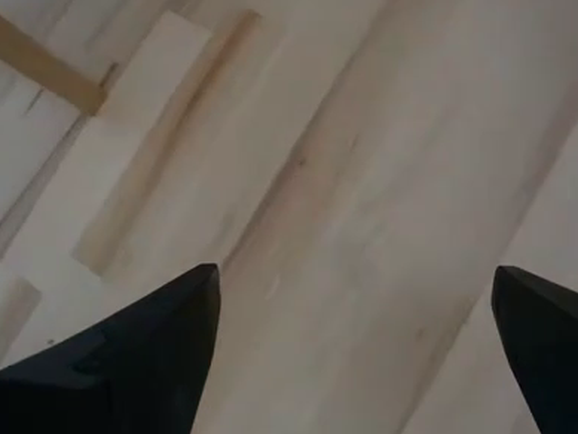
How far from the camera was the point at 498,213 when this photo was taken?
26.5 cm

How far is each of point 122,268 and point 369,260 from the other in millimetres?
152

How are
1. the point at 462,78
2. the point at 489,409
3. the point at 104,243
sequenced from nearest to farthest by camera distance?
the point at 489,409, the point at 462,78, the point at 104,243

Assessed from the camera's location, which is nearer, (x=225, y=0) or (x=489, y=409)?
(x=489, y=409)

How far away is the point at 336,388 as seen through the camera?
266mm

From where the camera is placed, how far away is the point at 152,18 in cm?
33.4

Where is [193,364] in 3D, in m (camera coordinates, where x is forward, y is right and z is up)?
(0.089, -0.017, -0.027)

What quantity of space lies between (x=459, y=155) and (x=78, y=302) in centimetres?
24.8

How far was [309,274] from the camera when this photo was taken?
28.1 cm

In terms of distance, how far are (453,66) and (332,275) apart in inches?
5.80

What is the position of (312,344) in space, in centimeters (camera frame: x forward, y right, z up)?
(27.3, 1.4, -7.2)

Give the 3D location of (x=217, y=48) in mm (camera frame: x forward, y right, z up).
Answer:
(320, -47, 112)

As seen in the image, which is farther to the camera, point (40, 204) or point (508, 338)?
point (40, 204)

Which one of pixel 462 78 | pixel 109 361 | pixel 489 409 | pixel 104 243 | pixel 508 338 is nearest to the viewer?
pixel 109 361

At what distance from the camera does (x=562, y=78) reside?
0.271m

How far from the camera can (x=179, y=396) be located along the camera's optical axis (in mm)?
84

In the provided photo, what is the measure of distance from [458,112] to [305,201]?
0.106 m

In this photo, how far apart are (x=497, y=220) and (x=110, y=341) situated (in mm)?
243

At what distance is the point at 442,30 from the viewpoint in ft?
0.957

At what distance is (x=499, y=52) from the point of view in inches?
11.09

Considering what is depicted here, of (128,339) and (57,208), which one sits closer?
(128,339)

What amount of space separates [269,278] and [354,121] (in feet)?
0.354

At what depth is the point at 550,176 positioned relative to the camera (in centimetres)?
26.3
